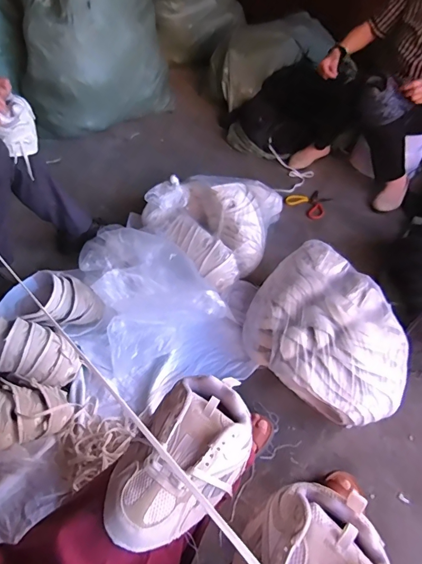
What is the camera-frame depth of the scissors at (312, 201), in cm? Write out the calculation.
Edges: (286, 196), (322, 217)
Real size across the line of sight ≈ 17.0 cm
Size in the image = √((322 - 286)² + (217 - 196)²) = 42 px
Focal length ≈ 390 px
Distance = focal length × real size / size in the image = 390 × 17.0 / 42 = 157.9 cm
